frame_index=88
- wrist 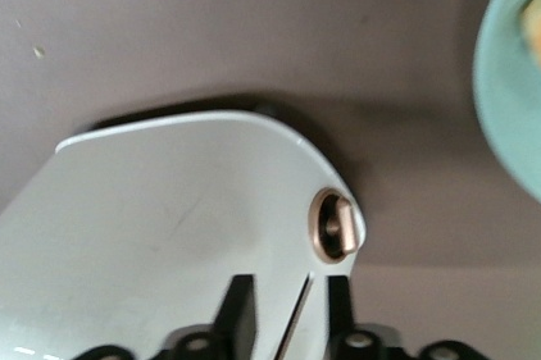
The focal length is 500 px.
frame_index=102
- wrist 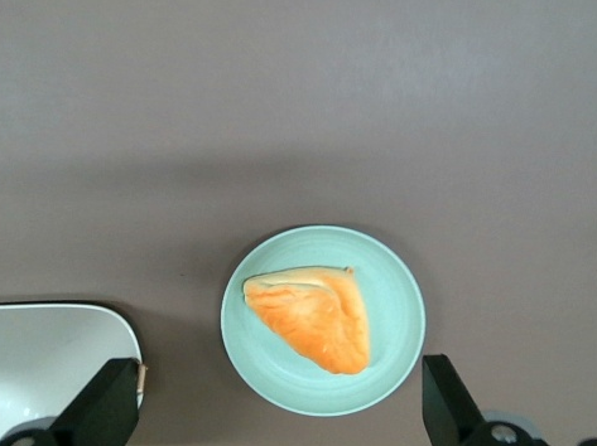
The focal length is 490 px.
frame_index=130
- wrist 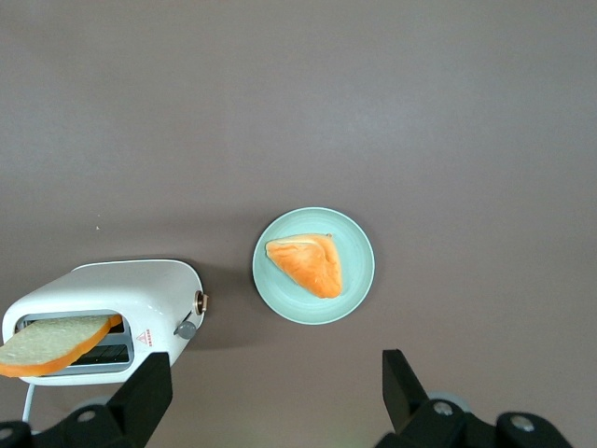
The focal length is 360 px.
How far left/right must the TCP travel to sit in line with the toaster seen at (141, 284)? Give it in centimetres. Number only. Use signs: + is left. 21.2
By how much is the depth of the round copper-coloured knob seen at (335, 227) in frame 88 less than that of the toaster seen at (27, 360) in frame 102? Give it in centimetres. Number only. 13.4
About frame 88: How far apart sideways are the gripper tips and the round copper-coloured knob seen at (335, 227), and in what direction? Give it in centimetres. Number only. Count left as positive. -1.5
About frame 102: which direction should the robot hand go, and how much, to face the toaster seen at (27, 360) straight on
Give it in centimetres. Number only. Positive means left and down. (22.5, 11.5)
